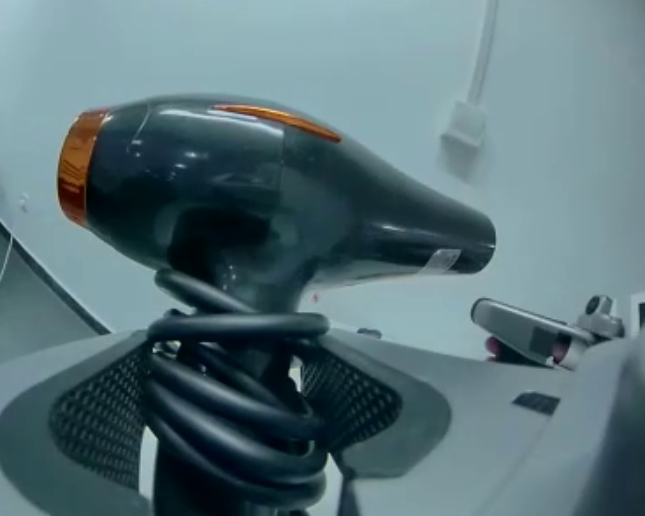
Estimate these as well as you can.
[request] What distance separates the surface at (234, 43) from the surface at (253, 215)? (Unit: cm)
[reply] 77.7 centimetres
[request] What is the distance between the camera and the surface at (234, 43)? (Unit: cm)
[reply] 55.9 centimetres
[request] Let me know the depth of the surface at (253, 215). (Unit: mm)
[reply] 84 millimetres
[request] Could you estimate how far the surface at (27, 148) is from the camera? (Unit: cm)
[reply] 73.0 centimetres
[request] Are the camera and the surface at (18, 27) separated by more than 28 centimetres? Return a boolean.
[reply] true
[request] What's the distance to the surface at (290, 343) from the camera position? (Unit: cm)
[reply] 8.8 centimetres
